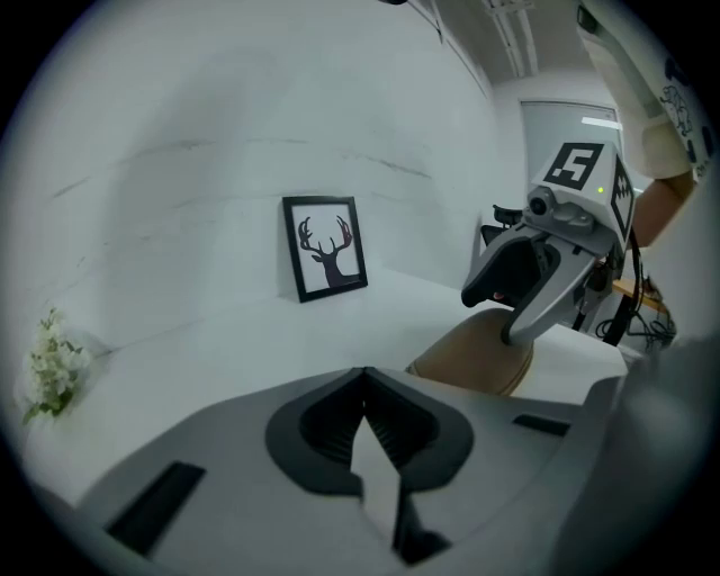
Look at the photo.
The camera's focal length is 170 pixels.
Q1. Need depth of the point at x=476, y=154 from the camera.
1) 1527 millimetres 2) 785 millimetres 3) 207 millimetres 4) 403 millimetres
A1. 2

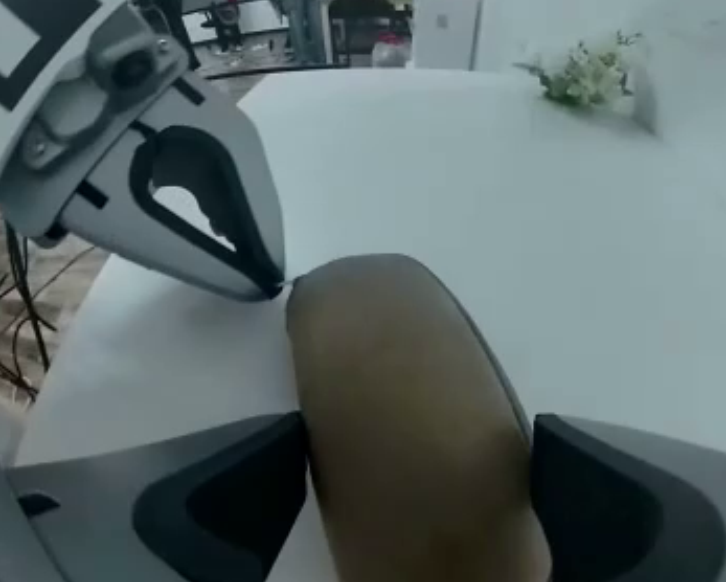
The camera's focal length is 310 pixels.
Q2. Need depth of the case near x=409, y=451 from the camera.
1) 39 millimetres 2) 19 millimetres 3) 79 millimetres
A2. 3

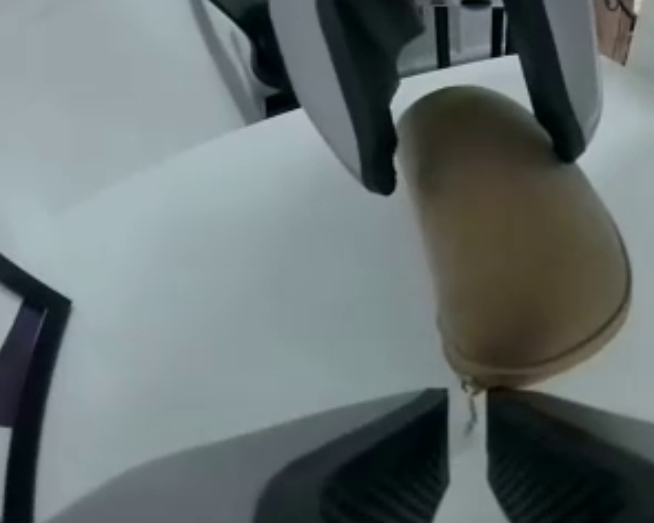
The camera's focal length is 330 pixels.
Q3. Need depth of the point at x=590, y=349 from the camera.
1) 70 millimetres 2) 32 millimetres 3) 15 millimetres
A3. 1

